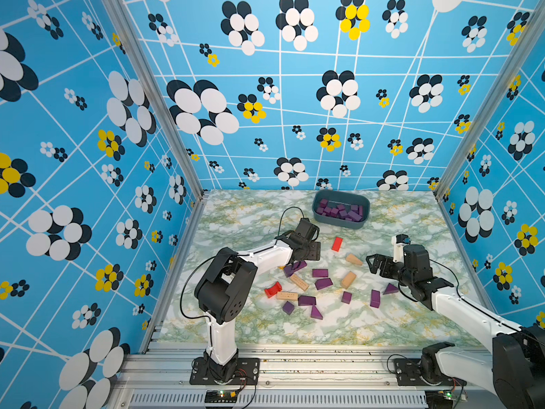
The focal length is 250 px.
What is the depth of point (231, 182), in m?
1.24
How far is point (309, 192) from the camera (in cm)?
124.0
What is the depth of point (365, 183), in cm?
124.2
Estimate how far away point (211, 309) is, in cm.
50.4
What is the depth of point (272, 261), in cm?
61.2
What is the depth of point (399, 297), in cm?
90.3
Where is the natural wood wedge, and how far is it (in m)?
(351, 258), 0.977 m
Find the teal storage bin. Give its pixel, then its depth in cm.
(343, 210), 112.3 cm
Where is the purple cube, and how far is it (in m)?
(347, 297), 0.880 m
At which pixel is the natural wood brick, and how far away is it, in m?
(349, 278), 0.929 m
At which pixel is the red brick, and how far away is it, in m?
(337, 242), 1.044 m
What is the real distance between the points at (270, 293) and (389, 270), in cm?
41.4
